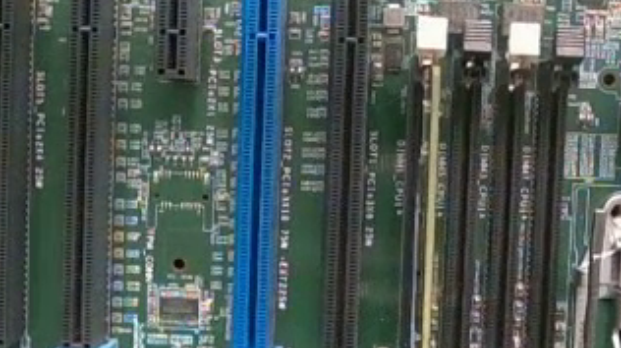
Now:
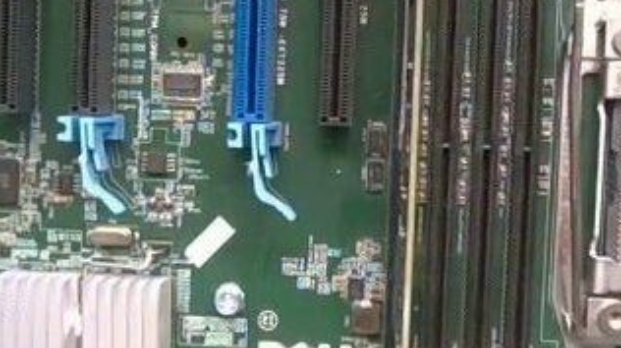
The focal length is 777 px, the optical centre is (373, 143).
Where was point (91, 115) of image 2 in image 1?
out of view
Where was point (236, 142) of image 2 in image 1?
out of view
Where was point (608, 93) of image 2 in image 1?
out of view
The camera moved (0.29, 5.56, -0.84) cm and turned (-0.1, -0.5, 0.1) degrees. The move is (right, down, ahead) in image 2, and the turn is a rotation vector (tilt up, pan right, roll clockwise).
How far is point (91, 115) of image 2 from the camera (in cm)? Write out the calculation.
Match in image 1: out of view, so can't triangulate
Depth ~ 19.1 cm
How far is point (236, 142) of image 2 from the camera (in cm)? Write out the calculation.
Match in image 1: out of view, so can't triangulate
Depth ~ 18.5 cm
